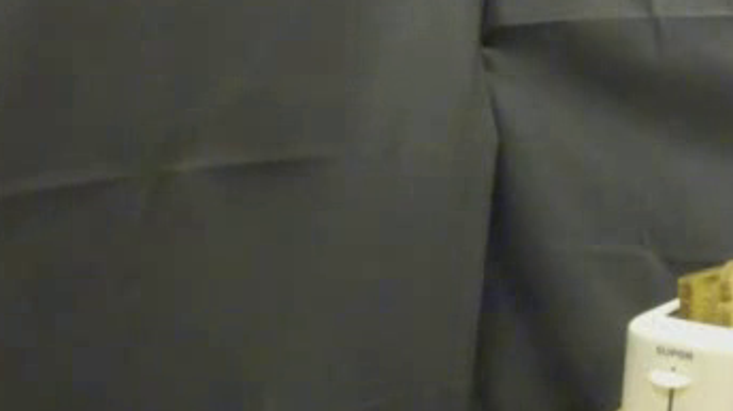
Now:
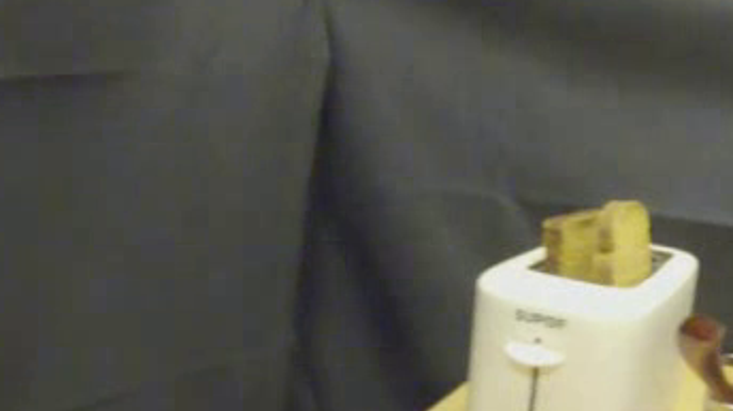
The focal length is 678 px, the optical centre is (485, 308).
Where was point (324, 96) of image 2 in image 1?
[496, 173]
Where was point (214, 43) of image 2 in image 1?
[402, 130]
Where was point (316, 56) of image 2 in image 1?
[486, 137]
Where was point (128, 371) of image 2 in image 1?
[340, 399]
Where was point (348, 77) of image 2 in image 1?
[514, 156]
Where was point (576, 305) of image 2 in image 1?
[702, 342]
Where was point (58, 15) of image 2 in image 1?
[275, 112]
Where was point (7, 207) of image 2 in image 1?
[244, 266]
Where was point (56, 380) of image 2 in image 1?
[281, 404]
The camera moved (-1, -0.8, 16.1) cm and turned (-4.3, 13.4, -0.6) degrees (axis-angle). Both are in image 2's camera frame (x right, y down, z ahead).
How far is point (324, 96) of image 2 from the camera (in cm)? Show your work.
In image 1: (496, 173)
Lens distortion: too large to triangulate
Depth by eye ≈ 85.9 cm
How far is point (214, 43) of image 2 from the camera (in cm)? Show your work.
In image 1: (402, 130)
Lens distortion: too large to triangulate
Depth by eye ≈ 67.0 cm
